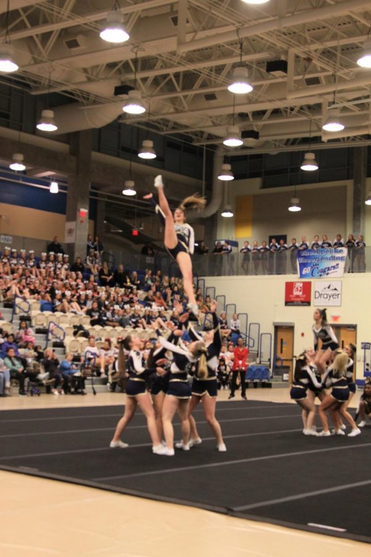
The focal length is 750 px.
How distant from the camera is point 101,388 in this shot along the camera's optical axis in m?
24.1

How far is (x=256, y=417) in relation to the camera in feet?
58.5

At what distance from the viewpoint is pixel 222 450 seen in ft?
37.6

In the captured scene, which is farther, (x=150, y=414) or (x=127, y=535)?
(x=150, y=414)

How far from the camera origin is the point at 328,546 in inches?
241

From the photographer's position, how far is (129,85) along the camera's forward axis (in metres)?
28.2

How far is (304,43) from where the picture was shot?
2353cm

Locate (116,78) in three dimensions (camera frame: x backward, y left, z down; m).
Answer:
(-27.58, 2.55, -7.37)

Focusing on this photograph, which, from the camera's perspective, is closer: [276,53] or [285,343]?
[276,53]

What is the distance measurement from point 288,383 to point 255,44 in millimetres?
15455

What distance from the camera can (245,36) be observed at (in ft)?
70.2

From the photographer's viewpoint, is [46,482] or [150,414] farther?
[150,414]

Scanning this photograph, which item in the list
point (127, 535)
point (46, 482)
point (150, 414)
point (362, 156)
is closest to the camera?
point (127, 535)

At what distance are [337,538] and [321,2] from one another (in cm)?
1727

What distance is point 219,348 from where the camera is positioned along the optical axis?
458 inches

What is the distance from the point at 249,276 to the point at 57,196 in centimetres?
1073

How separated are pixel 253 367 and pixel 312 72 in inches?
494

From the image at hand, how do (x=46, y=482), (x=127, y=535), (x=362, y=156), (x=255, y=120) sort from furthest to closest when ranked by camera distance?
(x=362, y=156) → (x=255, y=120) → (x=46, y=482) → (x=127, y=535)

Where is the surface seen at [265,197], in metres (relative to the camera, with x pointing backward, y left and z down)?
(-41.31, -4.43, -4.47)

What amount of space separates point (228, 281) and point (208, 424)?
859 inches

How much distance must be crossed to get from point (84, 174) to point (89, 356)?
12.8m

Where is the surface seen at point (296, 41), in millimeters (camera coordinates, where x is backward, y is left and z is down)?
(-23969, -3566, -7619)

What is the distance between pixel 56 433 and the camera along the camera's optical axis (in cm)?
1298
